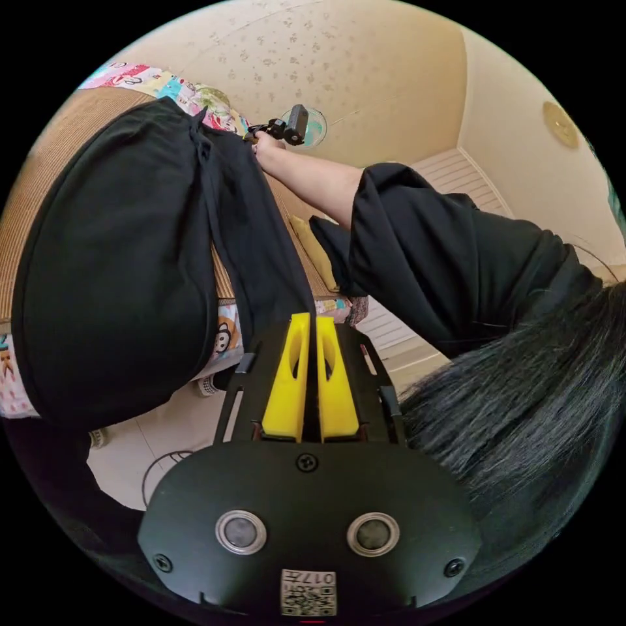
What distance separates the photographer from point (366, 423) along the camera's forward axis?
0.205 feet

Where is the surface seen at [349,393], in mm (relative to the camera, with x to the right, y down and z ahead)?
(14, 31, 73)

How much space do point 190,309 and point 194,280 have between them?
40 millimetres

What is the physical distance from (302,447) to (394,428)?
0.04 metres

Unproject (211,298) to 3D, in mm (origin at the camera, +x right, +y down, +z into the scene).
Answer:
(-139, -26, 218)

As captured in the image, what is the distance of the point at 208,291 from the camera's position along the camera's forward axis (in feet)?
0.71

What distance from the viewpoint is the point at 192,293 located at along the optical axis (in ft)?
0.65

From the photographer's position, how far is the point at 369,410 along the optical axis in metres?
0.07

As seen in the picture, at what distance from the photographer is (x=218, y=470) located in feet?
0.13

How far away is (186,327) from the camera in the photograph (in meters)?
0.19

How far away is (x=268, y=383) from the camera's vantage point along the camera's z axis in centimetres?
7.5

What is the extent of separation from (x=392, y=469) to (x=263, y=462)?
4.0cm

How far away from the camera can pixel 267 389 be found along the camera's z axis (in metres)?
0.07

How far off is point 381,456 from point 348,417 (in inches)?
0.82

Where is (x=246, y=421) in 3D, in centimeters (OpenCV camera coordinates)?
(-2.7, 3.9, 6.1)

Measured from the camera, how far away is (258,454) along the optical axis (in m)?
0.05
